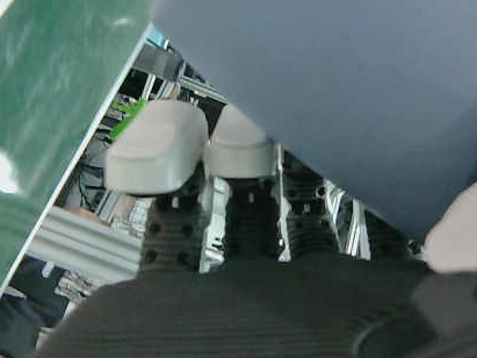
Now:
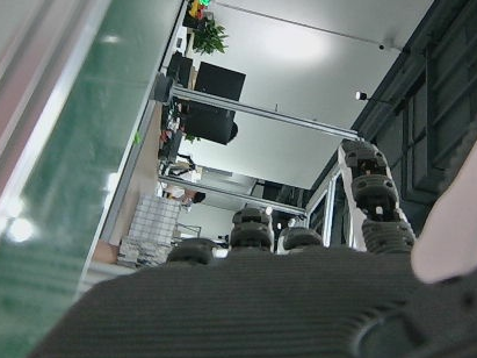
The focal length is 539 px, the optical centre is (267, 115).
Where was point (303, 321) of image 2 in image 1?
on the gripper
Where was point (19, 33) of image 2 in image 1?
out of view
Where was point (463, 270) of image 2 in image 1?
on the gripper
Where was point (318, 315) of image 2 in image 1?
on the gripper
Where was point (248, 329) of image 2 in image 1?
on the gripper
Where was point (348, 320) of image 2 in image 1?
on the gripper
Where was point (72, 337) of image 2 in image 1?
on the gripper
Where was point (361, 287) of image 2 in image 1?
on the gripper
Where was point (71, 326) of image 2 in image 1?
on the gripper
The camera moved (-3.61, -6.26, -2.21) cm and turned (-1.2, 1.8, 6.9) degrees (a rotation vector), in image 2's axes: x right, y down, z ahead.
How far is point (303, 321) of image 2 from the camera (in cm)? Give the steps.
Match in image 1: it moves with the camera, so can't triangulate
Estimated depth ≈ 8.1 cm
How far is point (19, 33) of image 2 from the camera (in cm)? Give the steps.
Match in image 1: out of view, so can't triangulate
Estimated depth ≈ 36.9 cm
